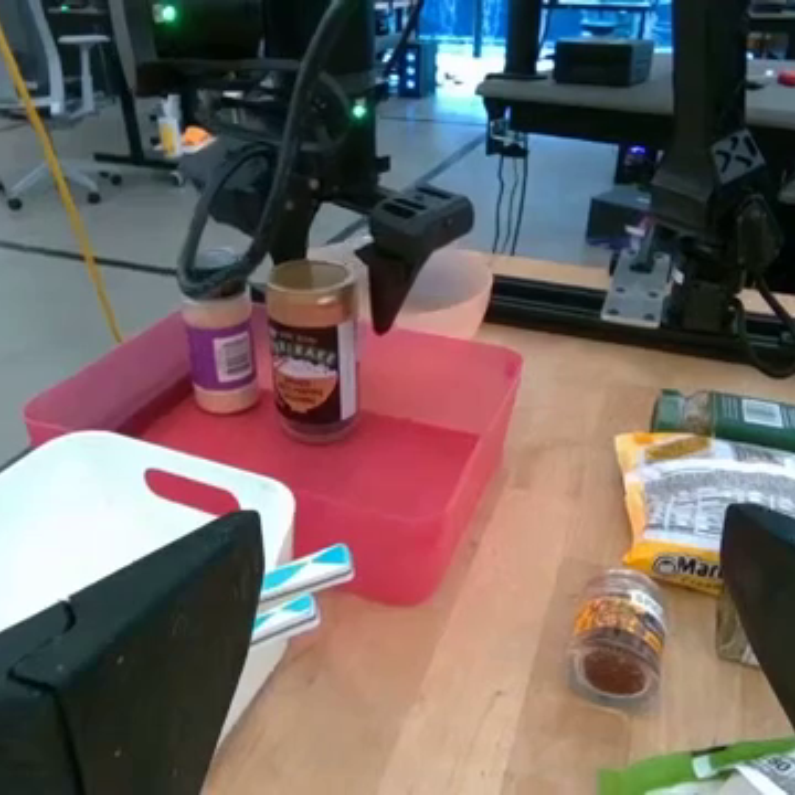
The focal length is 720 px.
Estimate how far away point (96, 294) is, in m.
2.742
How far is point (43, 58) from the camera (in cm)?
347.7
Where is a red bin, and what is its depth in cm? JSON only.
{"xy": [416, 478], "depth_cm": 46.1}
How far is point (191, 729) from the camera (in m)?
0.082
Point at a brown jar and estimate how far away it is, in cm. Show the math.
Position in the image: (314, 343)
Edge pixels: (310, 259), (314, 438)
Apparent size = √((314 - 310)² + (438 - 259)²) = 179 px
True size ≈ 11.8 cm
Depth = focal length · true size / apparent size = 720 · 11.8 / 179 = 47.5 cm
